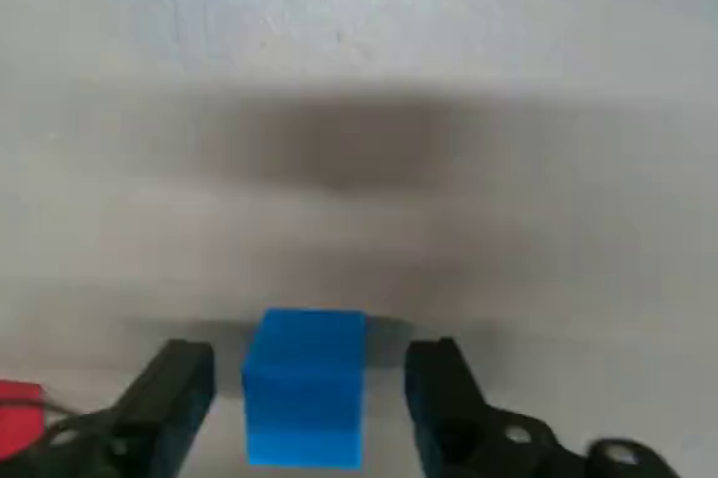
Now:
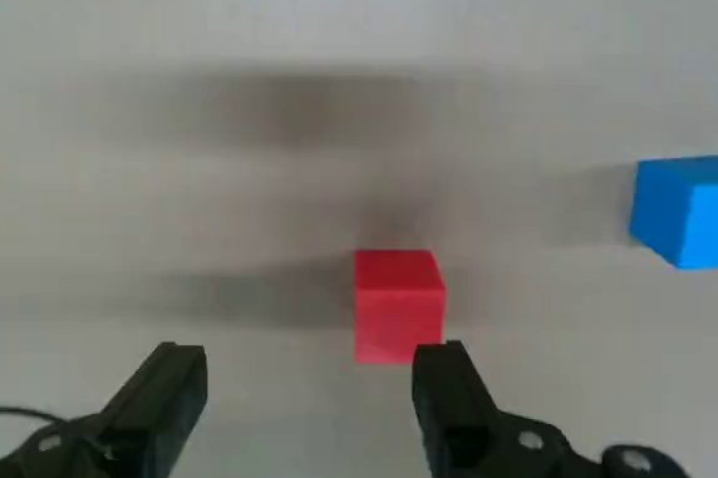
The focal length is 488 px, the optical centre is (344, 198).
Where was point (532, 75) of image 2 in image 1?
[120, 202]
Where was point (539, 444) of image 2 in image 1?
on the gripper
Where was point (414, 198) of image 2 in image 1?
[10, 324]
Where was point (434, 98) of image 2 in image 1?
[13, 217]
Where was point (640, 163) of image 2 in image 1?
[267, 313]
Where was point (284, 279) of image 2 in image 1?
out of view
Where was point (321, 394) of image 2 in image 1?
out of view
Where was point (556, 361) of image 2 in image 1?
out of view
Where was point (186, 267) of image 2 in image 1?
out of view
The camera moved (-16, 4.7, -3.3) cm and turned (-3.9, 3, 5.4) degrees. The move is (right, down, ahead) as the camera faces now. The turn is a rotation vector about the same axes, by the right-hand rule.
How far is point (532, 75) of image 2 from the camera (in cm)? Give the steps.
Same point in image 1: (120, 202)
Lens distortion: small
With the camera's turn undone = (120, 202) rotated by (3.9, -3, -5.4) degrees = (88, 191)
Parallax in x = 88 − 532 = -444 px
Pixels from centre = 88 − 344 = -256 px
Depth = (focal length × move right − pixels from centre × move ahead) ÷ parallax = (488 × (-16) − (-256) × (-3.3)) ÷ (-444) = (-7808 − 844.8) ÷ (-444) = -8652.8 ÷ (-444) = 19.5 cm
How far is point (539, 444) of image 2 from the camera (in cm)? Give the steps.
Same point in image 1: it moves with the camera, so can't triangulate
Depth by eye ≈ 9.3 cm
